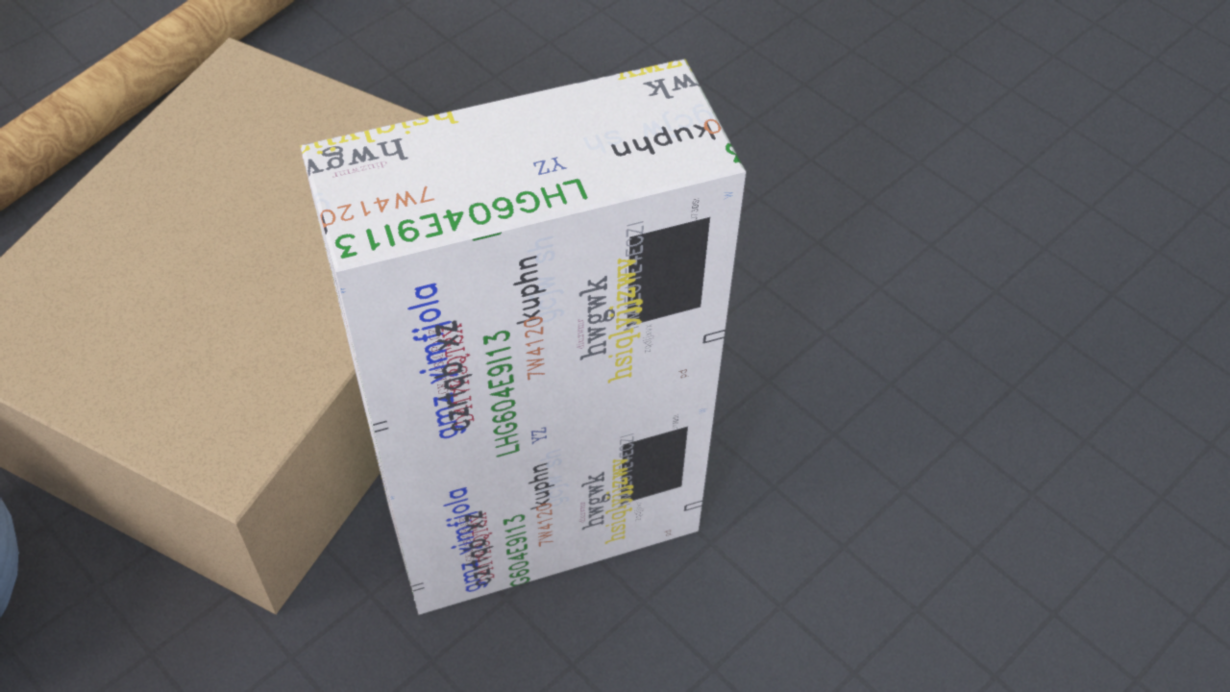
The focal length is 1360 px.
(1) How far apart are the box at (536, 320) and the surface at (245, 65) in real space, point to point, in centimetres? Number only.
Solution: 22.3
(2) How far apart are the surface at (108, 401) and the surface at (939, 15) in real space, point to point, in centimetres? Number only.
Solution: 39.7
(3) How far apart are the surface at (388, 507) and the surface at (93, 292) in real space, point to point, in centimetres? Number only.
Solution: 11.8
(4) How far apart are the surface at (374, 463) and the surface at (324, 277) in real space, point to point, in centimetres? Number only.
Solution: 6.6
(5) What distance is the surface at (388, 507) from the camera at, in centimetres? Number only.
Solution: 46.1
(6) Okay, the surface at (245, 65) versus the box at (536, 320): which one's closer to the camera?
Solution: box at (536, 320)
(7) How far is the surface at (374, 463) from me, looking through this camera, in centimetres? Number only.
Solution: 46.0
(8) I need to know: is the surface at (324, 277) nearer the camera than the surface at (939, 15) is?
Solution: yes
